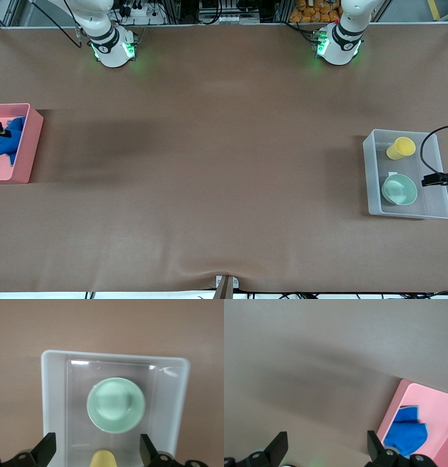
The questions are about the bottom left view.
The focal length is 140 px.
[INFO] the bowl near (115, 404) offset from fingertips: 3.0 centimetres to the right, 0.5 centimetres up, 18.5 centimetres forward
[INFO] the cup near (104, 461) fingertip range: 18.1 centimetres
